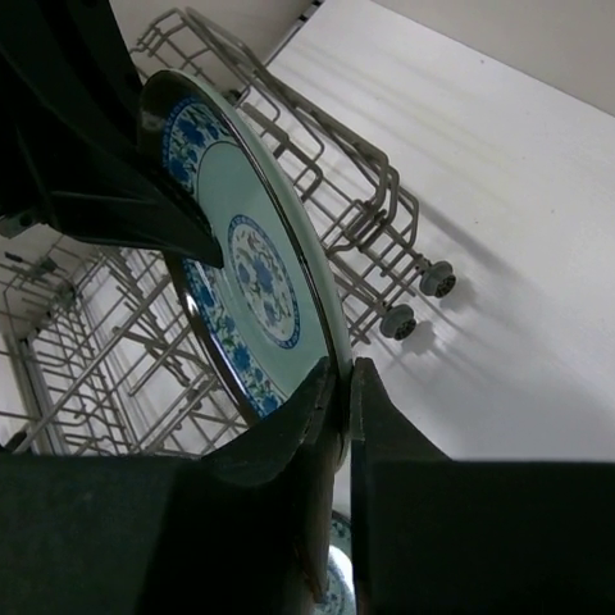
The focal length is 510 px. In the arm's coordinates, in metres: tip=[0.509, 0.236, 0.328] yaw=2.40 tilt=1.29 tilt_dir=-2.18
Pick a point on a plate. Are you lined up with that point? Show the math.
Plate: at (265, 313)
Going straight down, the gripper lands at: (520, 458)
Error right in the picture ~ -0.045 m
Error up in the picture ~ 0.032 m
Picture right, in the arm's axes = (cos(yaw), sin(yaw)) = (cos(2.40), sin(2.40)) = (-0.737, 0.675)
Picture up, in the arm's axes = (-sin(yaw), cos(yaw)) = (-0.675, -0.737)
Move = error right * picture right + error up * picture up = -0.045 * (-0.737, 0.675) + 0.032 * (-0.675, -0.737) = (0.012, -0.054) m
New position = tip + move = (0.509, 0.236) + (0.012, -0.054) = (0.521, 0.182) m
Length of the move = sqrt(0.012**2 + (-0.054)**2) = 0.055 m
Lined up (within 0.02 m)? 0.055 >= 0.02, so no
